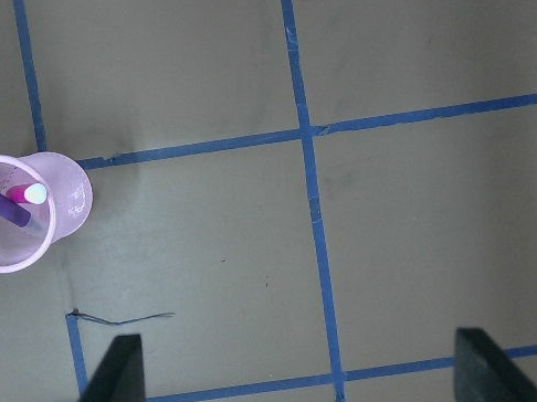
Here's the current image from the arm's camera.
would 5 in of forward travel leave the gripper short of the pink pen
(Y/N) Answer: Y
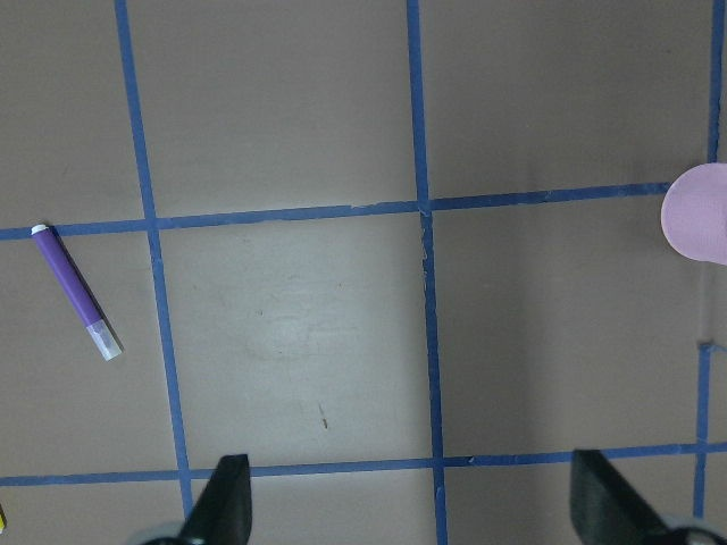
would 5.4 in of forward travel leave the gripper short of the purple pen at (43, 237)
(Y/N) Answer: Y
